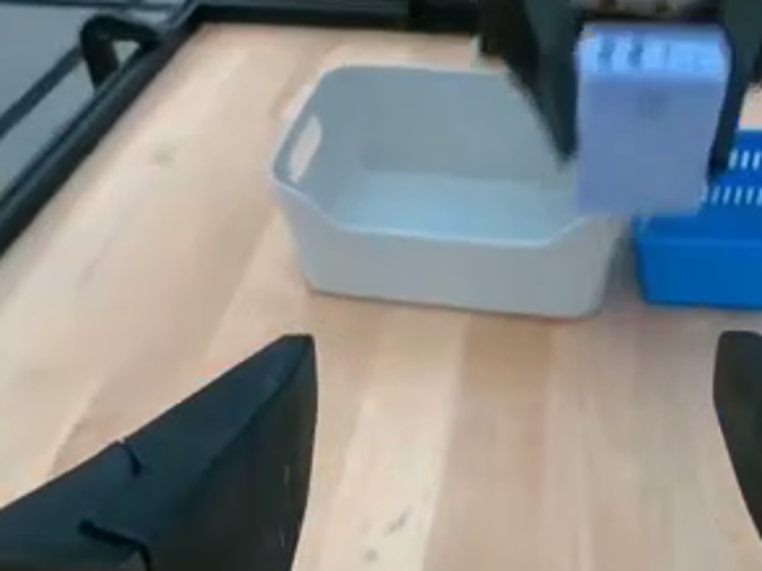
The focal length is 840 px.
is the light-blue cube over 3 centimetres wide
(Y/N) Y
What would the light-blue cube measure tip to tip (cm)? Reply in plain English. About 6.2 centimetres.
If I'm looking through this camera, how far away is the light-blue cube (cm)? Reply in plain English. That's 25.9 centimetres.
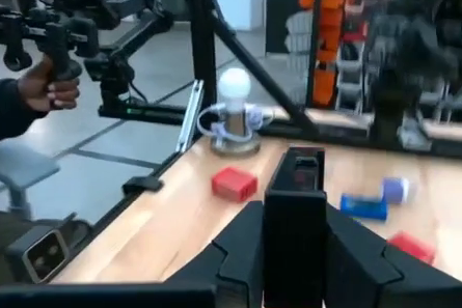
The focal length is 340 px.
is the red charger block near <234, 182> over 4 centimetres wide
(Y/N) Y
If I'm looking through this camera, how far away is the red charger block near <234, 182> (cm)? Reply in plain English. That's 49.5 centimetres.
